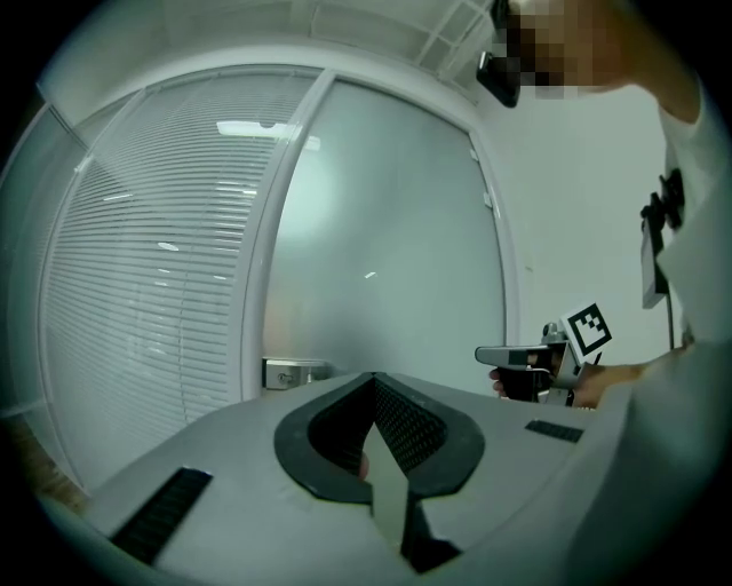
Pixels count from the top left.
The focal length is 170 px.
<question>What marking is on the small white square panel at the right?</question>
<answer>A black and white square code</answer>
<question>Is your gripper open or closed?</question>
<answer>Closed at the tips</answer>
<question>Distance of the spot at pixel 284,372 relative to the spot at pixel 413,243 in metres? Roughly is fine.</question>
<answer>0.52 meters</answer>
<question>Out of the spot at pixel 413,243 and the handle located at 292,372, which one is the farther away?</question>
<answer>the spot at pixel 413,243</answer>
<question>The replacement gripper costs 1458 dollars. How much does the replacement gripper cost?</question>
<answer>The replacement gripper costs 1458 dollars.</answer>
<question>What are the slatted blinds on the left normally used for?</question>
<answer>Blocking light and giving privacy</answer>
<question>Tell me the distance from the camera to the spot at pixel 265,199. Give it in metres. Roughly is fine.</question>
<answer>0.37 meters</answer>
